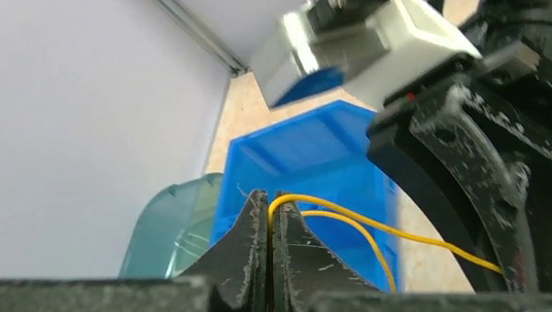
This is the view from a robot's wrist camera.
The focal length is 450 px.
farther of the point at column 82, row 152 and the point at column 390, row 109 = point at column 82, row 152
the point at column 540, row 19 or the point at column 11, row 56 nearer camera = point at column 540, row 19
more remote of the point at column 321, row 217 and the point at column 138, row 124 = point at column 138, row 124
